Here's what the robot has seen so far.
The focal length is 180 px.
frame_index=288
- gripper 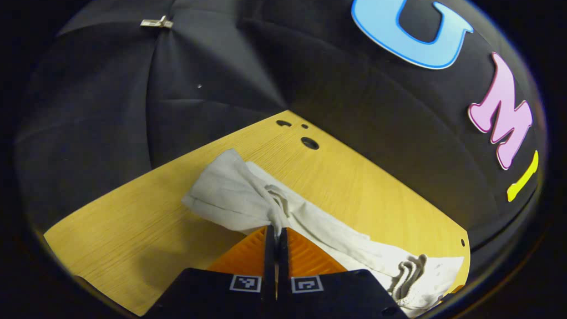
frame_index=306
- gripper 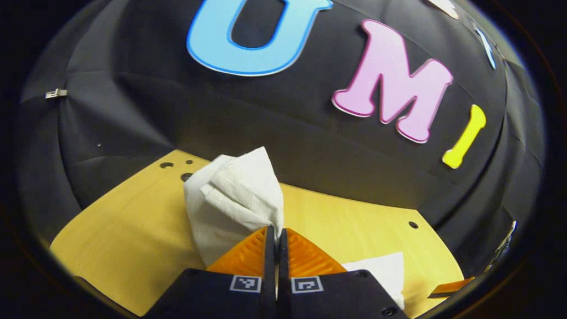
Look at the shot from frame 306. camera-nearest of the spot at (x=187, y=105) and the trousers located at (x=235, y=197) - the trousers located at (x=235, y=197)
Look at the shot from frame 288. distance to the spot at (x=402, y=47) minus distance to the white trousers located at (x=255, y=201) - 109 millimeters
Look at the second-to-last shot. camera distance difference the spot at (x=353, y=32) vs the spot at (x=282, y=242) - 192 millimeters
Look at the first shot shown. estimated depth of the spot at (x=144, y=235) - 137 millimeters
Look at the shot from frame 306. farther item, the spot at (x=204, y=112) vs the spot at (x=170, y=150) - the spot at (x=170, y=150)
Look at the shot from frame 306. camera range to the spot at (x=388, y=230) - 499 millimeters
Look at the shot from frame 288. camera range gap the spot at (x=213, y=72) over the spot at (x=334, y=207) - 148 millimeters
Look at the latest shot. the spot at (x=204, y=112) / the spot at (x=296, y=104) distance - 261 millimeters
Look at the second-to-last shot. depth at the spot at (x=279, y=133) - 454 millimeters
